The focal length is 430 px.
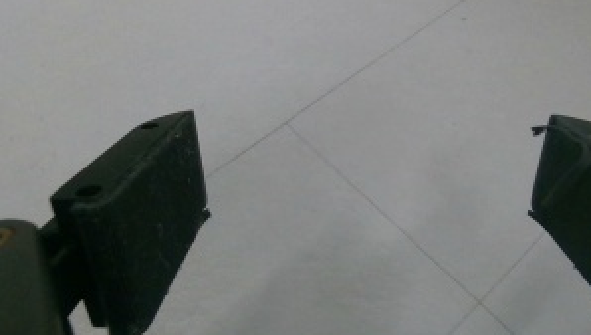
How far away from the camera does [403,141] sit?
15.3cm

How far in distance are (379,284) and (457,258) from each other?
0.083 feet

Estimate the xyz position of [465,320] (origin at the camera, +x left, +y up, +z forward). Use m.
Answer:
(-0.048, -0.044, 0.117)

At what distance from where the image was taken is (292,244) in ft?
0.448

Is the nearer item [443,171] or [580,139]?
[580,139]

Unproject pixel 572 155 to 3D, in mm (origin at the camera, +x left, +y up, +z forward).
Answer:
(-55, 2, 80)

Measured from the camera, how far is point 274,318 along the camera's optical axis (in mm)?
124

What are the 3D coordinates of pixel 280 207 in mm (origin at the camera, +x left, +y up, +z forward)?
(5, -13, 145)

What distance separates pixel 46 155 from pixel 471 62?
0.554ft

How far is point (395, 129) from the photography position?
6.18 inches

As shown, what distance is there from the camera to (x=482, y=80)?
165 millimetres

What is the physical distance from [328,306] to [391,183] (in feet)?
0.154

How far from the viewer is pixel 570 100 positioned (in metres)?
0.154

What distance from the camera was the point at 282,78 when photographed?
7.02 inches

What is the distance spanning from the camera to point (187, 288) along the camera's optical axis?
133 mm

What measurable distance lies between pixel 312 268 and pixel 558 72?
0.126 m

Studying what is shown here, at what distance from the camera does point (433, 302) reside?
0.121 m

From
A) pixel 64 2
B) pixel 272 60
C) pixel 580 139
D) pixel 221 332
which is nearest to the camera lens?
pixel 580 139

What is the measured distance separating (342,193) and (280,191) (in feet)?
0.069

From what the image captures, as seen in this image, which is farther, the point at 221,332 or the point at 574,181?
the point at 221,332

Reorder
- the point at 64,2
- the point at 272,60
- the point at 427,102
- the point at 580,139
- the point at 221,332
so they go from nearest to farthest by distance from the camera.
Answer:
the point at 580,139 < the point at 221,332 < the point at 427,102 < the point at 272,60 < the point at 64,2

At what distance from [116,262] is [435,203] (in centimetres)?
10.0
